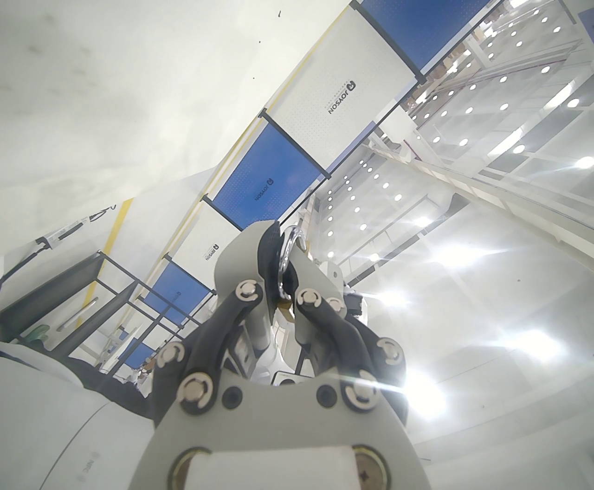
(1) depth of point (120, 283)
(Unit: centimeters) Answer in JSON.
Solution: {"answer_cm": 288.2}
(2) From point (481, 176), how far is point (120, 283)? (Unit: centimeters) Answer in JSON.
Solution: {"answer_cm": 801.5}
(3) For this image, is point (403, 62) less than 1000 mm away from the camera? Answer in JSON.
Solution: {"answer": false}
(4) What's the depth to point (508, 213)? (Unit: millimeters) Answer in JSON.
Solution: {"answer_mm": 4873}
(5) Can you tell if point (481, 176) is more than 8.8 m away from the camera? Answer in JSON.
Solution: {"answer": false}
